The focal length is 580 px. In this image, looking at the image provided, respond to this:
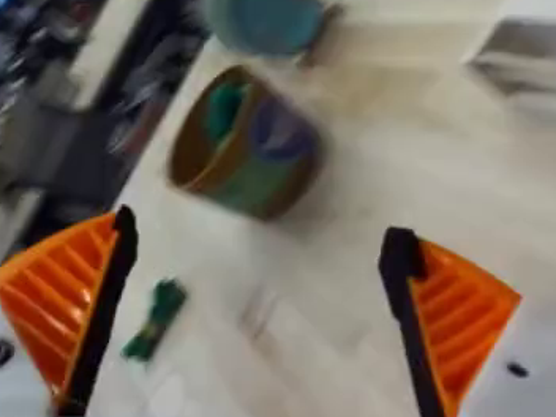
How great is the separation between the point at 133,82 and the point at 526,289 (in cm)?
260.5

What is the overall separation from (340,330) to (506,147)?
177 millimetres

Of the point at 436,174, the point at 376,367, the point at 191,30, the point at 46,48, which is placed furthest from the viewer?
the point at 46,48

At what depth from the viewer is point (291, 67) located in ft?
2.300

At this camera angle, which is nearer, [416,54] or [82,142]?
[416,54]

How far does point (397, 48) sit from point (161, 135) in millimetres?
543

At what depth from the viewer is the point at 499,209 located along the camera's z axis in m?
0.377

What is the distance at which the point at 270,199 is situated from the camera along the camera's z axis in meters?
0.560

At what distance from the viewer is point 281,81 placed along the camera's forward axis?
70.4 cm

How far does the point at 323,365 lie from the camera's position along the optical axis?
442 mm

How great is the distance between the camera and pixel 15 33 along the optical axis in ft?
18.715

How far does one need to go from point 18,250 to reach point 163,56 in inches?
47.81

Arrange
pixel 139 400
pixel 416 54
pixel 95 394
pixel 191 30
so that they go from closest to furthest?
pixel 416 54, pixel 139 400, pixel 95 394, pixel 191 30

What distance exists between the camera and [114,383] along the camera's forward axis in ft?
2.329

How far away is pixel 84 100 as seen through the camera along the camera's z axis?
91.30 inches

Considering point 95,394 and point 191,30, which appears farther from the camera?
point 191,30

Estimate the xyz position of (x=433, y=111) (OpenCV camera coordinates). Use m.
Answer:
(0.124, -0.078, 0.468)

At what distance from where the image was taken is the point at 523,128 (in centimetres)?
39.0

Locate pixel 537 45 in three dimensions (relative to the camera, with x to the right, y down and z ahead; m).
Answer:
(0.160, -0.101, 0.363)

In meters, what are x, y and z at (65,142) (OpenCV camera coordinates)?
(-0.706, -0.219, 1.886)

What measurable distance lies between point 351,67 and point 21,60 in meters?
5.394

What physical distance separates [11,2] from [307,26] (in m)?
6.052

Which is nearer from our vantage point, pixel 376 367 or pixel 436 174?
pixel 376 367
